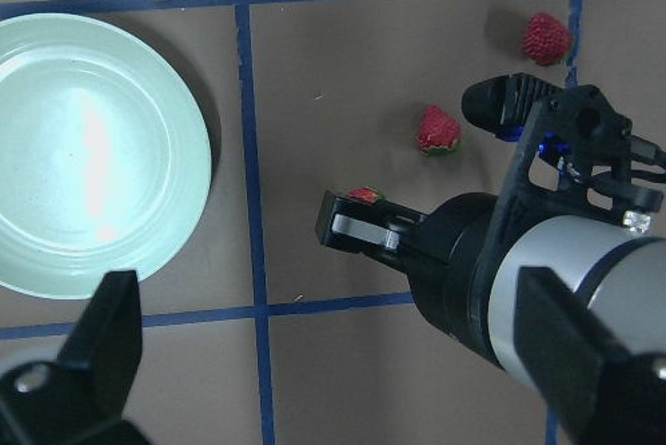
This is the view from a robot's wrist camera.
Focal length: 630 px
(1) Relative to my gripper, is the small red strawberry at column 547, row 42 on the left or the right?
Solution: Right
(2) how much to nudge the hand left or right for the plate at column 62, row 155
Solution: Left by 17.3 centimeters
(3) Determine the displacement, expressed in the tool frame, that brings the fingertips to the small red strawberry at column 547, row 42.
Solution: Right by 16.4 centimeters, up by 4.2 centimeters, forward by 28.5 centimeters
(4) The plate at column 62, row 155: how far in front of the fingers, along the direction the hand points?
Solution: About 27.6 centimeters
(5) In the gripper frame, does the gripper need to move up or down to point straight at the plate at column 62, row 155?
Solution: Down
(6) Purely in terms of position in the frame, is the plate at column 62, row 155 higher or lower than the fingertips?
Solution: Higher
